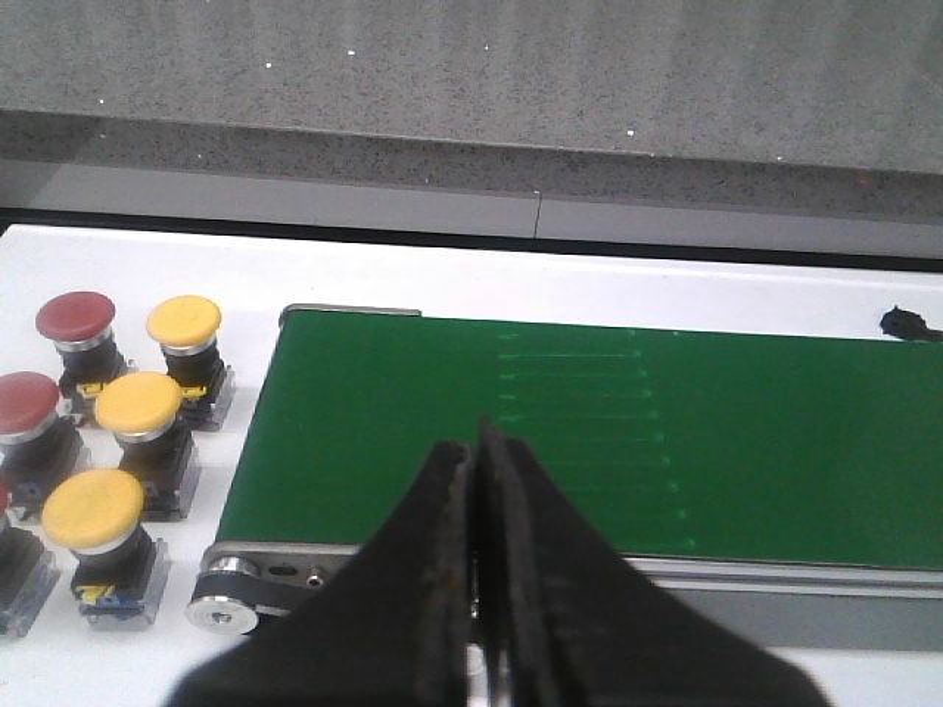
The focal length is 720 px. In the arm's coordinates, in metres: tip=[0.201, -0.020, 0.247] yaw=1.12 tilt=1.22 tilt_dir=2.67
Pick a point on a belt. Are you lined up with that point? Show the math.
Belt: at (663, 427)
Going straight down, the gripper lands: below the image
Offset right in the image: about 0.112 m
Offset up in the image: about 0.177 m
Image right, in the arm's axes = (cos(yaw), sin(yaw)) = (cos(1.12), sin(1.12)) = (0.436, 0.900)
Image up, in the arm's axes = (-sin(yaw), cos(yaw)) = (-0.900, 0.436)
Move = offset right * image right + offset up * image up = 0.112 * (0.436, 0.900) + 0.177 * (-0.900, 0.436) = (-0.110, 0.178) m
New position = tip + move = (0.201, -0.020) + (-0.110, 0.178) = (0.091, 0.158) m
Distance to move = sqrt((-0.110)^2 + 0.178^2) = 0.209 m
Lined up (within 0.02 m)? 0.209 >= 0.02, so no
